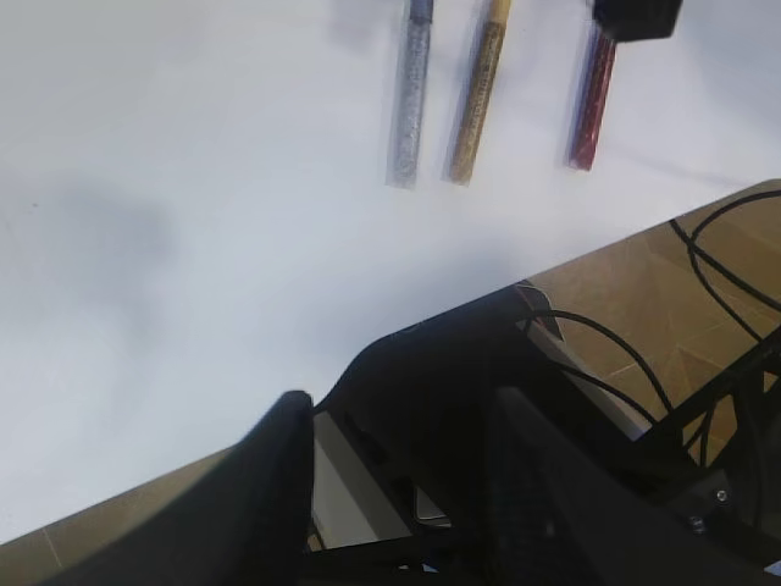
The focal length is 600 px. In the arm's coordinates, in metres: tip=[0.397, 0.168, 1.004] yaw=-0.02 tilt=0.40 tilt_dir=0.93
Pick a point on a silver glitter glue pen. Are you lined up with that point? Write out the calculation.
Silver glitter glue pen: pixel (403, 145)
Where the gripper would land: (300, 308)
Offset right in the image ≈ 0.059 m
Offset up in the image ≈ 0.097 m
Image right, in the arm's axes = (cos(yaw), sin(yaw)) = (cos(-0.02), sin(-0.02)) = (1.000, -0.020)
Image up, in the arm's axes = (-sin(yaw), cos(yaw)) = (0.020, 1.000)
Move = offset right × image right + offset up × image up = 0.059 × (1.000, -0.020) + 0.097 × (0.020, 1.000) = (0.061, 0.096) m
Goal = tip + move = (0.397, 0.168) + (0.061, 0.096) = (0.458, 0.264) m
Distance to move = √(0.061² + 0.096²) = 0.114 m
Lined up (within 0.02 m)? 0.114 ≥ 0.02, so no
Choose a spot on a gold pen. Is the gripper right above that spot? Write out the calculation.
Gold pen: pixel (483, 72)
Where the gripper would land: (300, 308)
Offset right in the image ≈ 0.107 m
Offset up in the image ≈ 0.141 m
Image right, in the arm's axes = (cos(yaw), sin(yaw)) = (cos(-0.02), sin(-0.02)) = (1.000, -0.020)
Image up, in the arm's axes = (-sin(yaw), cos(yaw)) = (0.020, 1.000)
Move = offset right × image right + offset up × image up = 0.107 × (1.000, -0.020) + 0.141 × (0.020, 1.000) = (0.110, 0.139) m
Goal = tip + move = (0.397, 0.168) + (0.110, 0.139) = (0.507, 0.307) m
Distance to move = √(0.110² + 0.139²) = 0.177 m
Lined up (within 0.02 m)? 0.177 ≥ 0.02, so no
